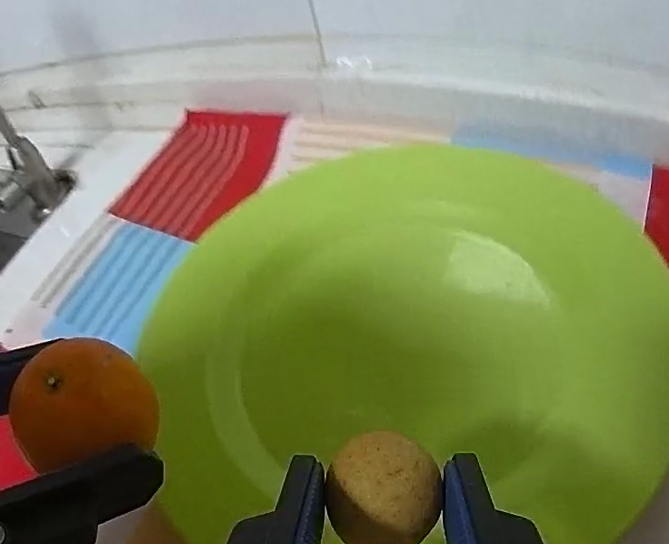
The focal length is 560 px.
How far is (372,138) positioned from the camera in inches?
11.54

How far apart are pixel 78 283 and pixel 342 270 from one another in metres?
0.145

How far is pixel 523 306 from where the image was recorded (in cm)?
21.2

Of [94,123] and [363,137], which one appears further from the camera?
[94,123]

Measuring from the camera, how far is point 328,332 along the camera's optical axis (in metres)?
0.226

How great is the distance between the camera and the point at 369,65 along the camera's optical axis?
297 mm

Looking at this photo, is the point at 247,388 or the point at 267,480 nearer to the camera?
the point at 267,480

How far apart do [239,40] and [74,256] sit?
0.533ft

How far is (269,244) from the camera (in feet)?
0.843

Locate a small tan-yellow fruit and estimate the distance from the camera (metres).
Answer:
[384,493], 0.100 metres

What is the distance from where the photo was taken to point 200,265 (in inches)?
9.91

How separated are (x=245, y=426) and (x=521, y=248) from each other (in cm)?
13.3

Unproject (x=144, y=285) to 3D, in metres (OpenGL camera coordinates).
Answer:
(-0.099, -0.006, -0.279)

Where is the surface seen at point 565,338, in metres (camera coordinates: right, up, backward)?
(0.086, -0.024, -0.196)

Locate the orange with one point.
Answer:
(82, 405)

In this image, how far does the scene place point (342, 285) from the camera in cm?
24.0

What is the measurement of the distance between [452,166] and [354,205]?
1.97 inches

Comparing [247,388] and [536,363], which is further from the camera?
[247,388]

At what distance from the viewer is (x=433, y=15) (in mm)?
259
